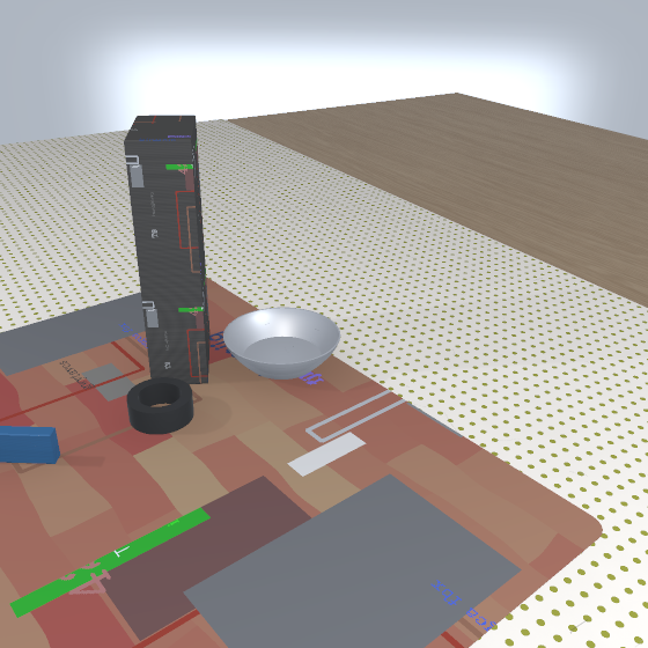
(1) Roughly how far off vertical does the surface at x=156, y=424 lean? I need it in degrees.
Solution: 0
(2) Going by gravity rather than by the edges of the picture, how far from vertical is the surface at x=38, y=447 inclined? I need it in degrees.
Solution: 0
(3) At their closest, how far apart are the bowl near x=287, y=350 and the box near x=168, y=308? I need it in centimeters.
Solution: 1.3
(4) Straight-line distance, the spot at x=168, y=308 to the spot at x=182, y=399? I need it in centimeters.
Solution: 7.2
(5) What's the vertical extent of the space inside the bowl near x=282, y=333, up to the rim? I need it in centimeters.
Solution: 2.1
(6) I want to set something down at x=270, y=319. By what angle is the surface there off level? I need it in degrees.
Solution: 57
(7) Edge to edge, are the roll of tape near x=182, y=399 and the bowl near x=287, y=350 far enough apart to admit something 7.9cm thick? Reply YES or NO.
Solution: NO.
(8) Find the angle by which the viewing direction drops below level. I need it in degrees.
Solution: 28
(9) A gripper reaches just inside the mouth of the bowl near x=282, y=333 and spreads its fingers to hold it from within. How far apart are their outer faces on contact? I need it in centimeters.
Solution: 9.6
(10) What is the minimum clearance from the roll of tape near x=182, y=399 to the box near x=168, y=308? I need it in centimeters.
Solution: 1.7
